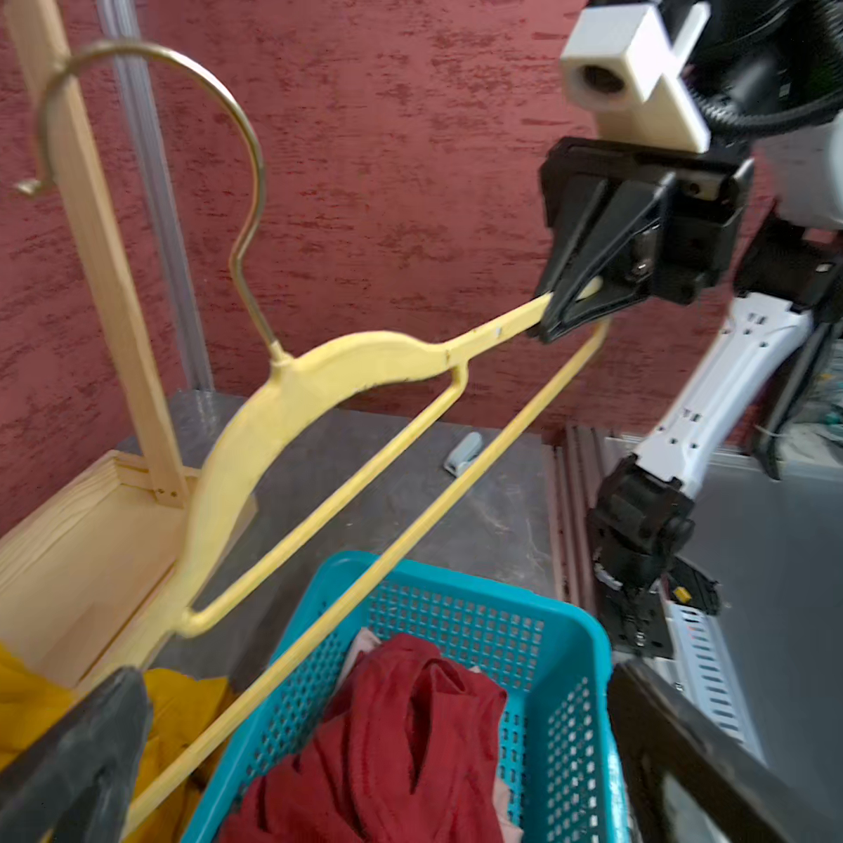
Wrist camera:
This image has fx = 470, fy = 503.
<question>How far left or right of the fingertips is the teal basket @ (531, 639) (inches)? Leave out the unit. Count right as positive.</question>
<answer>5.6</answer>
<question>Find the depth of the teal basket @ (531, 639). (in inches) Leave out the unit.</question>
<answer>17.2</answer>
